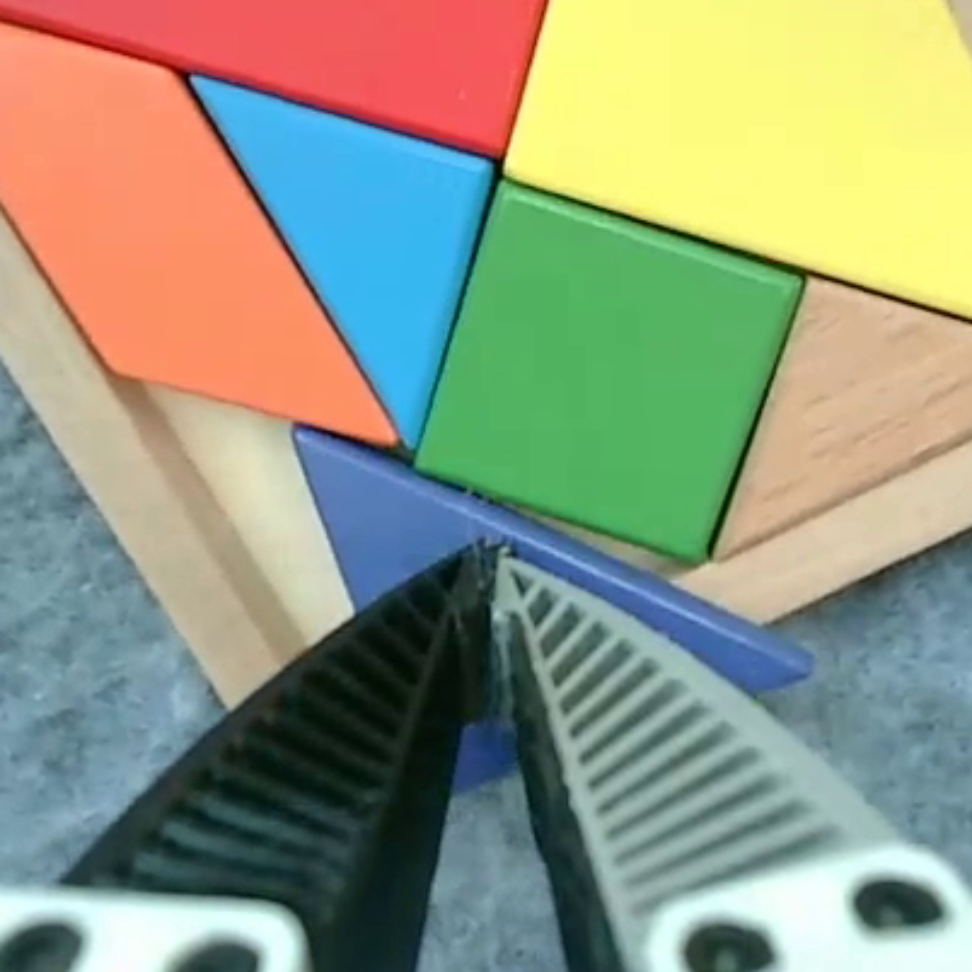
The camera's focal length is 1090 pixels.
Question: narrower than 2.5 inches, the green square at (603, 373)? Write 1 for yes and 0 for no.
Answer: 1

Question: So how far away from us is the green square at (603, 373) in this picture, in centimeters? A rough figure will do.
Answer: 12 centimeters

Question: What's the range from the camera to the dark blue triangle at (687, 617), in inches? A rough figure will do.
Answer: 5 inches

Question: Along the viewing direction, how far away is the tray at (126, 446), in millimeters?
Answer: 130 millimeters

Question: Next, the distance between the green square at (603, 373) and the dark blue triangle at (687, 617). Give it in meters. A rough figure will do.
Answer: 0.03 meters

